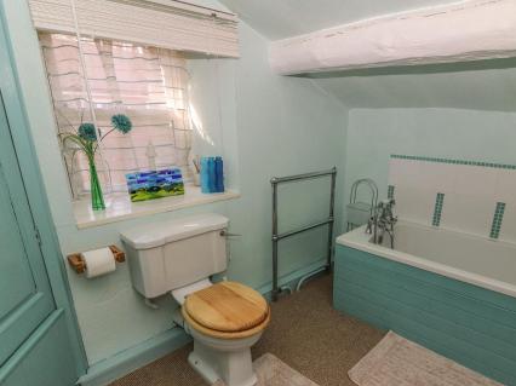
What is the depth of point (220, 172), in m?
2.03
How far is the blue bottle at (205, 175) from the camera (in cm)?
200.6
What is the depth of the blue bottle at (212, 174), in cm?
199.7
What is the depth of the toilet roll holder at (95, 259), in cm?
145.2
